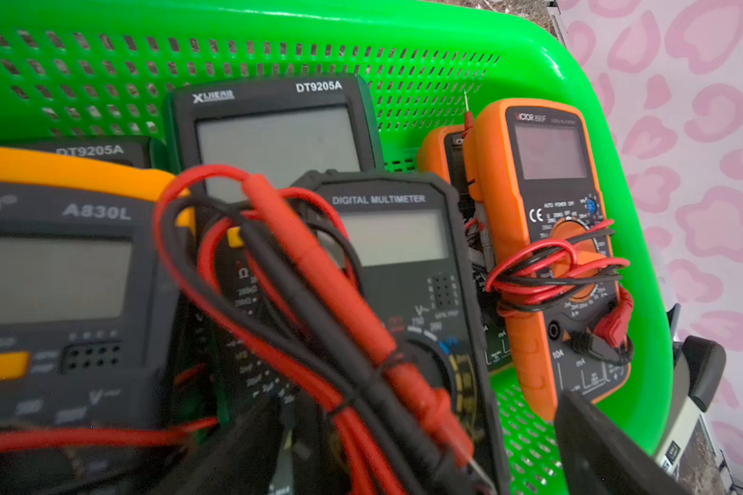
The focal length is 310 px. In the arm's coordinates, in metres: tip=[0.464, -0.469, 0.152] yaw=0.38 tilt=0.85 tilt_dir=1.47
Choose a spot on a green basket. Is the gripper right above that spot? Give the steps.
Green basket: at (269, 13)
Going straight down, the gripper lands at: (416, 407)
Gap right in the image: about -0.054 m
Gap up in the image: about 0.141 m
Image right, in the arm's axes = (cos(yaw), sin(yaw)) = (cos(0.38), sin(0.38)) = (0.929, 0.371)
Image up, in the arm's axes = (-sin(yaw), cos(yaw)) = (-0.371, 0.929)
Move = gap right * image right + gap up * image up = -0.054 * (0.929, 0.371) + 0.141 * (-0.371, 0.929) = (-0.102, 0.111) m
Target = tip + move = (0.464, -0.469) + (-0.102, 0.111) = (0.362, -0.358) m
Distance to move = sqrt((-0.102)^2 + 0.111^2) = 0.151 m
Lined up (within 0.02 m)? 0.151 >= 0.02, so no
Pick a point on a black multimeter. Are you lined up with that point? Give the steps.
Black multimeter: at (406, 261)
Going straight down, the gripper lands at: (416, 407)
Gap right in the image: about -0.002 m
Gap up in the image: about 0.043 m
Image right, in the arm's axes = (cos(yaw), sin(yaw)) = (cos(0.38), sin(0.38)) = (0.929, 0.371)
Image up, in the arm's axes = (-sin(yaw), cos(yaw)) = (-0.371, 0.929)
Move = gap right * image right + gap up * image up = -0.002 * (0.929, 0.371) + 0.043 * (-0.371, 0.929) = (-0.018, 0.039) m
Target = tip + move = (0.464, -0.469) + (-0.018, 0.039) = (0.446, -0.430) m
Distance to move = sqrt((-0.018)^2 + 0.039^2) = 0.043 m
Lined up (within 0.02 m)? 0.043 >= 0.02, so no
